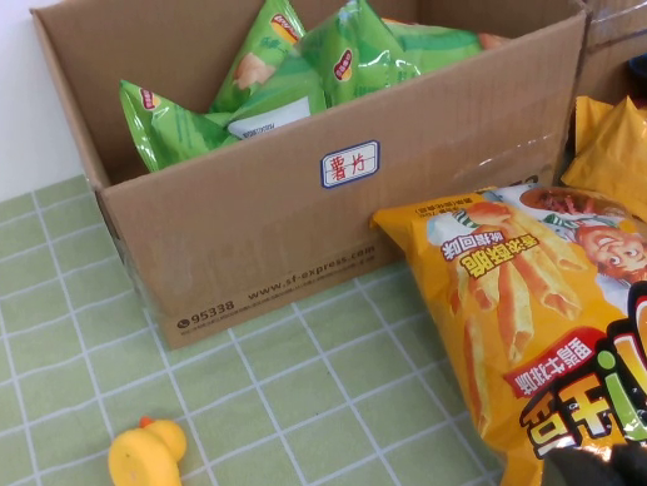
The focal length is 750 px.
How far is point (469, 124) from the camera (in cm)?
46.6
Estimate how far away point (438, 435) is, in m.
0.458
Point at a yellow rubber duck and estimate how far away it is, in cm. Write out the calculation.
Pixel: (147, 464)
Opposite edges: (109, 461), (177, 467)
Size in pixels = √((177 - 109)² + (467 - 461)²) = 68 px
True size ≈ 4.0 cm
Distance from the camera = focal length × true size / size in pixels = 750 × 4.0 / 68 = 44.1 cm
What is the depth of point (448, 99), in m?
0.442
